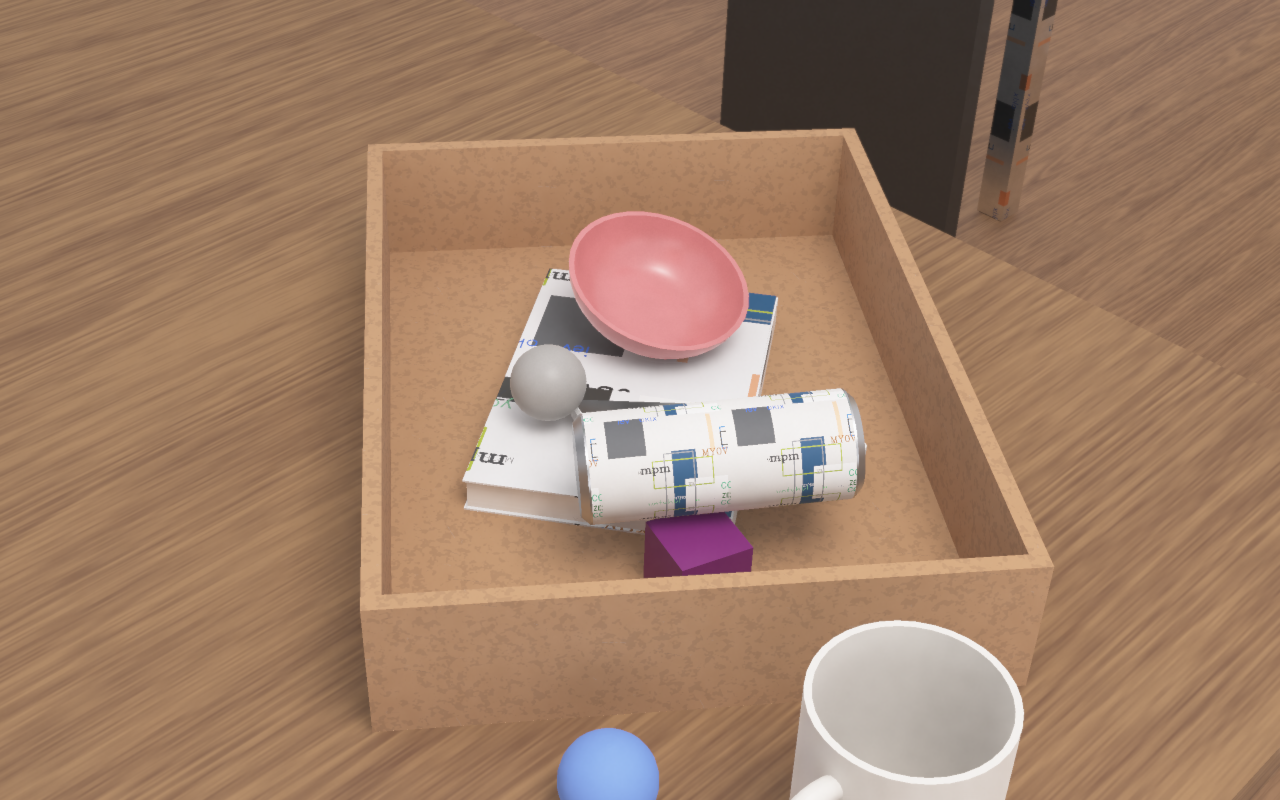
From the image, the width of the bowl near (657, 285) is estimated at 10.0 cm.
In reality, the can near (718, 456) is 5.2 cm wide.
From the camera's viewpoint, the farther of the can near (718, 456) and the bowl near (657, 285) is the bowl.
The physical length of the can near (718, 456) comes to roughly 13.5 cm.
A straight line from the ball near (548, 382) to the bowl near (657, 285) would be 14.2 cm long.
